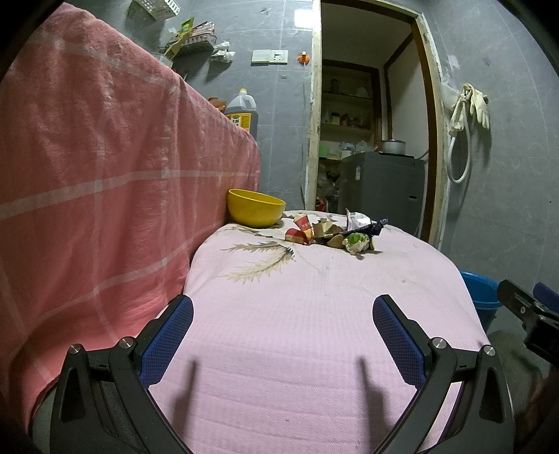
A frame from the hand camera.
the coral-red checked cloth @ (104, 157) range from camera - 11.8 centimeters
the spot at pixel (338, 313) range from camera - 17.7 centimeters
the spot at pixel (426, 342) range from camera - 6.3 centimeters
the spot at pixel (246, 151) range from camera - 56.4 centimeters
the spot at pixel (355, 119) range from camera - 194.1 centimeters
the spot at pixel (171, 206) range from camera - 23.8 centimeters
